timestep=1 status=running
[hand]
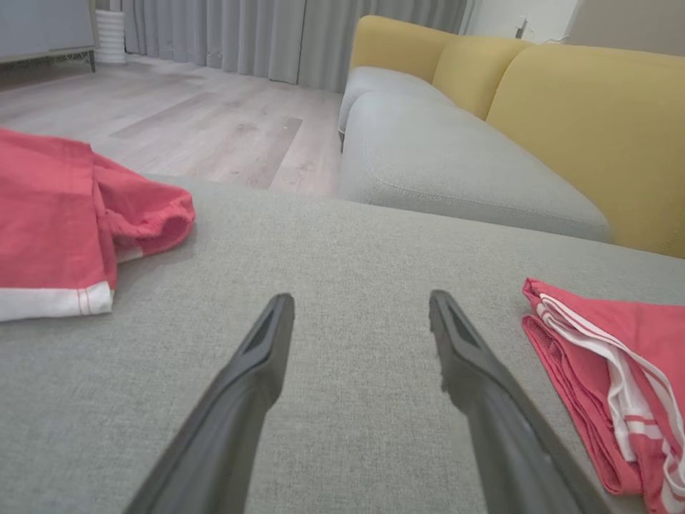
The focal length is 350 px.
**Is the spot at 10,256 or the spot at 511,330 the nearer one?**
Going with the spot at 10,256.

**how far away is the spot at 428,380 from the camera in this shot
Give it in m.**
Approximately 0.225 m.

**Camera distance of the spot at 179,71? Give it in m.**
It's roughly 3.102 m from the lens.

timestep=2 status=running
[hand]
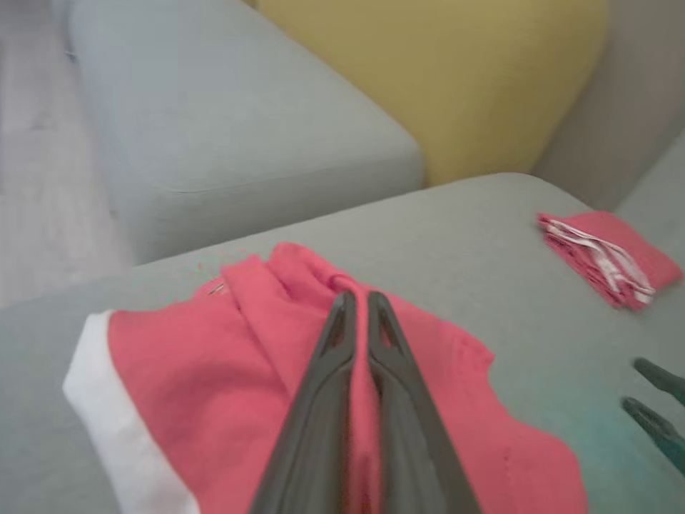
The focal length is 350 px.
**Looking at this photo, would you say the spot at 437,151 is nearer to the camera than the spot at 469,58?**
No

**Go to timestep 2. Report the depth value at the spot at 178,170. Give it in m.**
0.550 m from the camera.

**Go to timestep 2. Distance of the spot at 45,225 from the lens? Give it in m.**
About 0.883 m.

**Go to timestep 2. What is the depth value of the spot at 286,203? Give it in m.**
The depth is 0.597 m.

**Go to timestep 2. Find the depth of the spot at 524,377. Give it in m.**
About 0.327 m.

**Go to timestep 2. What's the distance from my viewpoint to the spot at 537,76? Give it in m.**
About 0.623 m.

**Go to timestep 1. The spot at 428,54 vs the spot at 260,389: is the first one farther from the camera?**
Yes

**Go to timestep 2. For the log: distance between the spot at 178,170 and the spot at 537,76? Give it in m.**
It's about 0.642 m.

